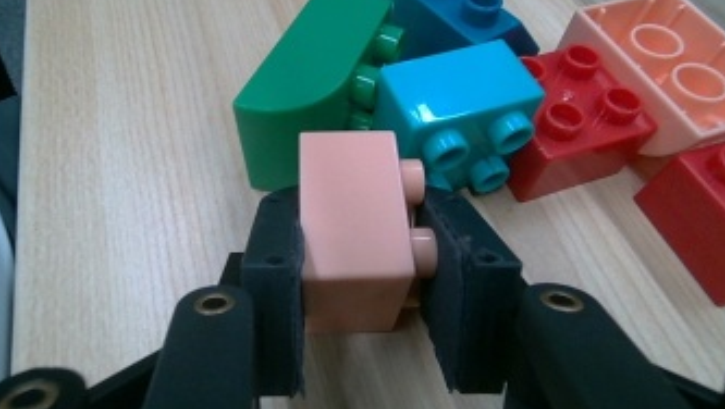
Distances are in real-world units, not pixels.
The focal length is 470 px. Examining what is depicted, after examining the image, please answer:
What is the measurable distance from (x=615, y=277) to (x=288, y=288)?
8.9cm

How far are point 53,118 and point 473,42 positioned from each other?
11.8 cm

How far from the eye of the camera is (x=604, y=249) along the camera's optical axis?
12.2cm

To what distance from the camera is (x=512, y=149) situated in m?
0.110

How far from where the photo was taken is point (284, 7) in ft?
0.533

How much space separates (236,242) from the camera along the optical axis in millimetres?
114

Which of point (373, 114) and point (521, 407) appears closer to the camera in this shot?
point (521, 407)

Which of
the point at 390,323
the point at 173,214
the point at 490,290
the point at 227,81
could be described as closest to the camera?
the point at 490,290

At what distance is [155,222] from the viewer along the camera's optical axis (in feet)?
0.378

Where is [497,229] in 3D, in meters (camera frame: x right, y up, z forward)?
(0.034, -0.006, 0.122)

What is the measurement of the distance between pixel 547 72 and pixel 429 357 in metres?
0.074

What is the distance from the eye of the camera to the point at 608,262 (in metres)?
0.120

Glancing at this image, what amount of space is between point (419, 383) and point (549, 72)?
8.3 cm

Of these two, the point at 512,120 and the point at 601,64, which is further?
the point at 601,64

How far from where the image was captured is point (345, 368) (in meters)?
0.102

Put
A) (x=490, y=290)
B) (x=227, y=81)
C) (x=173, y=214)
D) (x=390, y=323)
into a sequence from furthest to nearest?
(x=227, y=81) → (x=173, y=214) → (x=390, y=323) → (x=490, y=290)

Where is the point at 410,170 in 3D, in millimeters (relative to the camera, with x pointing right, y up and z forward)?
(8, 6, 84)

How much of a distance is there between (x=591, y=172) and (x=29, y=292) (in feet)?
0.460

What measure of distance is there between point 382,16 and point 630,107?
0.064m

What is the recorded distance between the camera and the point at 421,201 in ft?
0.281

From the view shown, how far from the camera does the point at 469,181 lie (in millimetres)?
124

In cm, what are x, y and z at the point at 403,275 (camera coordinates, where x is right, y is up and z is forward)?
(0.6, -1.1, 7.3)

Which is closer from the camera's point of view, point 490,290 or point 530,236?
point 490,290
